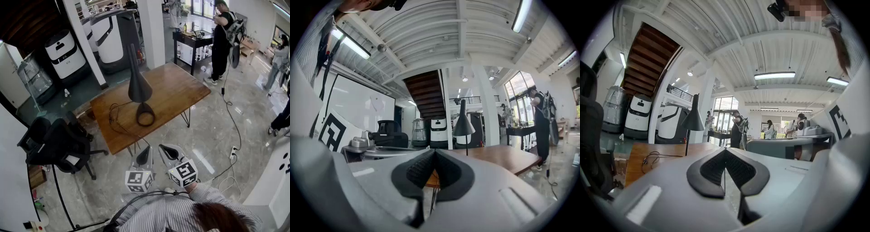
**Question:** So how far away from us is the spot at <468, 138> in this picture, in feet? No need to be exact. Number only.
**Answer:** 5

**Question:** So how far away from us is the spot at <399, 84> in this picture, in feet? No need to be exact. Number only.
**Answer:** 7

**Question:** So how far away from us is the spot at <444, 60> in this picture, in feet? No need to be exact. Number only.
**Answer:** 5

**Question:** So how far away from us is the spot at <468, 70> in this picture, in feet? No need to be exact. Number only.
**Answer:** 15

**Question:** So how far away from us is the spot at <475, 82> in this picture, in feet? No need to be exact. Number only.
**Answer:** 18

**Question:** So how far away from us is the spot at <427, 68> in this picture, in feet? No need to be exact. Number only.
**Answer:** 6

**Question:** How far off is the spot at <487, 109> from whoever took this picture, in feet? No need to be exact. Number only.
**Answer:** 4

